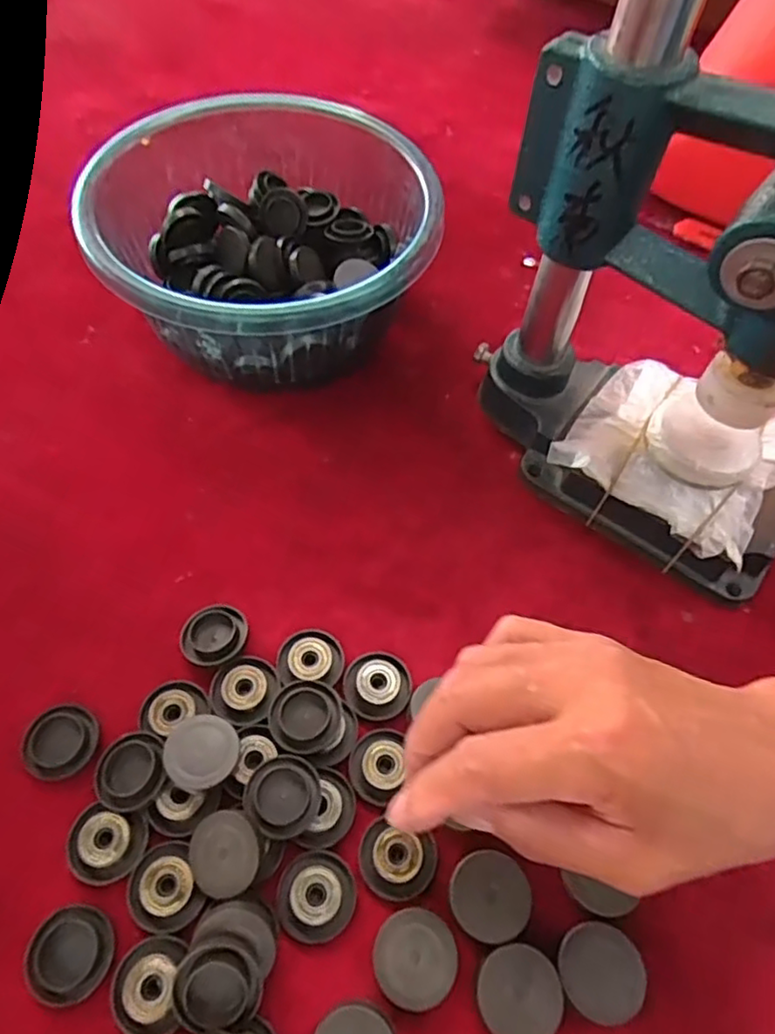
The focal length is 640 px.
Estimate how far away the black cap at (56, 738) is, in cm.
29.8
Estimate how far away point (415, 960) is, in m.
0.251
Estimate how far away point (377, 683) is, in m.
0.311
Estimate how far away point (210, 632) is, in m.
0.319
